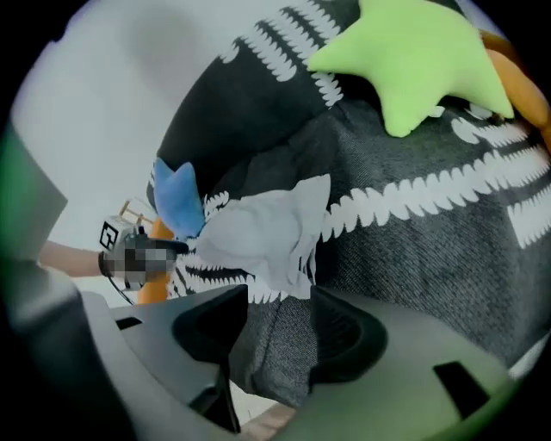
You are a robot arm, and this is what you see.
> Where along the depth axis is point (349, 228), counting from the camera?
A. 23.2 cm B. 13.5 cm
B
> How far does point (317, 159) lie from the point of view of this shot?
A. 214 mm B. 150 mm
A
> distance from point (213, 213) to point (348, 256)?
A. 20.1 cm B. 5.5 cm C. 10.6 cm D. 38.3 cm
D
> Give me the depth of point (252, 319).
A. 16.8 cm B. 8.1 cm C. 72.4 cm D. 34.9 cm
A
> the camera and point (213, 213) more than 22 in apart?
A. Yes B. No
B
